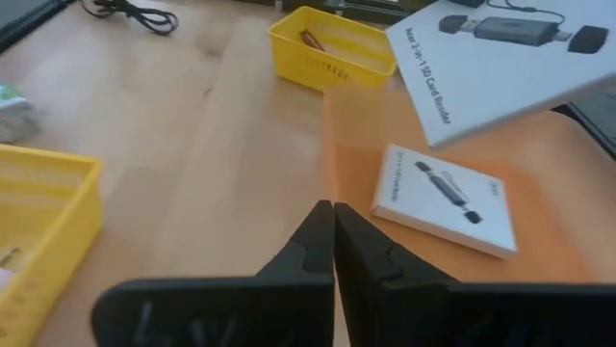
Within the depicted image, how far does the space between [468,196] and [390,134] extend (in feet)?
0.309

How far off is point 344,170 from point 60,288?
0.232 meters

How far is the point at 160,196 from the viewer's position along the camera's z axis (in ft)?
0.828

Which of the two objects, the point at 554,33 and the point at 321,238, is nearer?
the point at 321,238

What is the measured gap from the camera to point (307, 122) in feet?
1.149

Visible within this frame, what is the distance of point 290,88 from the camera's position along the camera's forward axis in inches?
15.41

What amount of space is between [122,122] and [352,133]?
226 mm

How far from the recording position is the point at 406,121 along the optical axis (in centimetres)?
31.4

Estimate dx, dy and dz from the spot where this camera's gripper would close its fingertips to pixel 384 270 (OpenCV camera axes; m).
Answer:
(0.005, 0.002, -0.044)

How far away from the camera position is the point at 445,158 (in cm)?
33.9

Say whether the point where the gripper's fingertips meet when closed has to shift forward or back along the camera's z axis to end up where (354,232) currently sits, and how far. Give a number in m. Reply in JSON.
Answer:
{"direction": "back", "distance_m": 0.026}

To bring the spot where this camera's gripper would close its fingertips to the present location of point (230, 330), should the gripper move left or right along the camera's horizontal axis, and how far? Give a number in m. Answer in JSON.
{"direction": "left", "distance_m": 0.020}

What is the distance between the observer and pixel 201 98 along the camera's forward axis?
34.8 cm

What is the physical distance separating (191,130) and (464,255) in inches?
10.82

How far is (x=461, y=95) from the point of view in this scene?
0.175 meters

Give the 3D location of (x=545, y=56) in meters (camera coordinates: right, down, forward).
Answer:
(0.123, -0.060, 0.161)

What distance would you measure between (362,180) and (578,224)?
0.204m

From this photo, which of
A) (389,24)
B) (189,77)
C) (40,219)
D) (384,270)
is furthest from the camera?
(389,24)

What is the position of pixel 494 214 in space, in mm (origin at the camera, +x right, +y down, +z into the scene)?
(162, 35, 271)

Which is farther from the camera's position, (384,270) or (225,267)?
(225,267)

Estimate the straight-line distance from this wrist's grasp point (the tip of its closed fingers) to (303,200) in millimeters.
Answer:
165

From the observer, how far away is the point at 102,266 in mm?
207

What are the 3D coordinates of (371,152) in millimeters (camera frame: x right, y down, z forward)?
(66, -22, 328)

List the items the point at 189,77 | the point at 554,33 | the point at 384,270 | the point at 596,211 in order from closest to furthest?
the point at 384,270 < the point at 554,33 < the point at 596,211 < the point at 189,77

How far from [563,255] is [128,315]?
35.1 cm

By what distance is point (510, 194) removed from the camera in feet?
1.053

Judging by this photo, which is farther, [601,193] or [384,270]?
[601,193]
